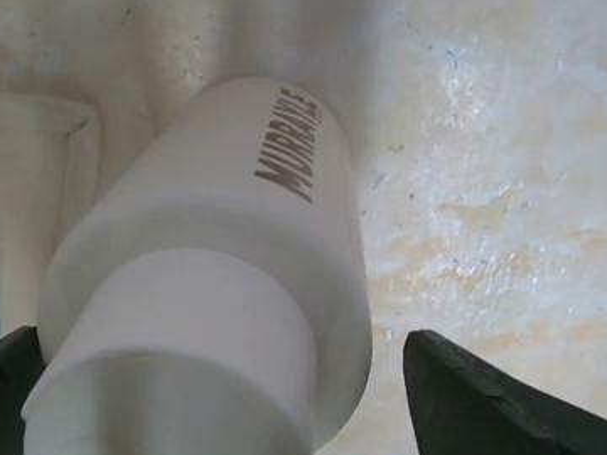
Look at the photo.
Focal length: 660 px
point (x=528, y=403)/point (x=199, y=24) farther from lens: point (x=199, y=24)
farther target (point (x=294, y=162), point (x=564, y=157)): point (x=564, y=157)
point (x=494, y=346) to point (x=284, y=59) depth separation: 0.040 m
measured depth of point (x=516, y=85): 0.229 m
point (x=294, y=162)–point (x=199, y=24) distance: 0.097 m
